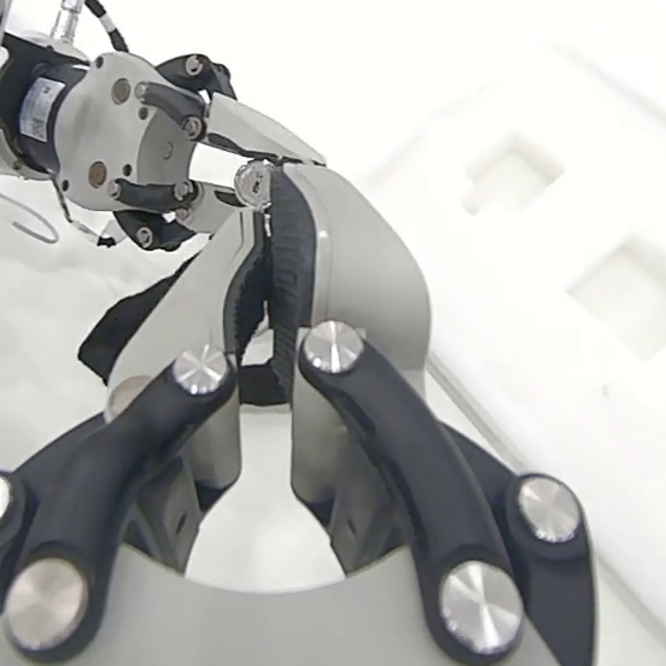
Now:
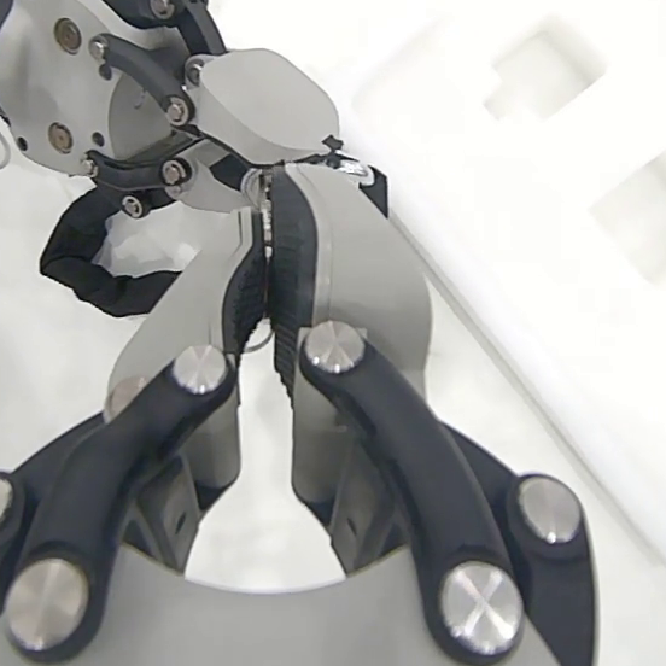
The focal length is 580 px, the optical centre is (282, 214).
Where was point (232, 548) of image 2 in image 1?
out of view
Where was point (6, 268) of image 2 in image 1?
[48, 369]
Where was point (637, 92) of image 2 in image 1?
[599, 185]
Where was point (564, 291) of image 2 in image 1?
[551, 367]
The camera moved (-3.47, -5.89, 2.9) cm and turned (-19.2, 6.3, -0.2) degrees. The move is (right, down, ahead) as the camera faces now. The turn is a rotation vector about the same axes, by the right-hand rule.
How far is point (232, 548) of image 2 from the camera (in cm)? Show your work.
Same point in image 1: out of view, so can't triangulate
Depth by eye ~ 32.6 cm
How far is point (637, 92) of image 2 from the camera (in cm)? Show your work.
Same point in image 1: (599, 185)
Lens distortion: too large to triangulate
Depth by eye ~ 27.4 cm
